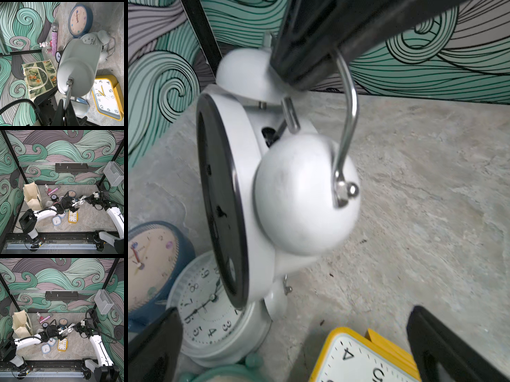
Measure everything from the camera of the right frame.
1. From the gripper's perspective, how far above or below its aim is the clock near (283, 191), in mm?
up 42 millimeters
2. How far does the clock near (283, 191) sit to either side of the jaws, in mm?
left 4 millimeters
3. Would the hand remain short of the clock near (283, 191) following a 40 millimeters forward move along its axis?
no
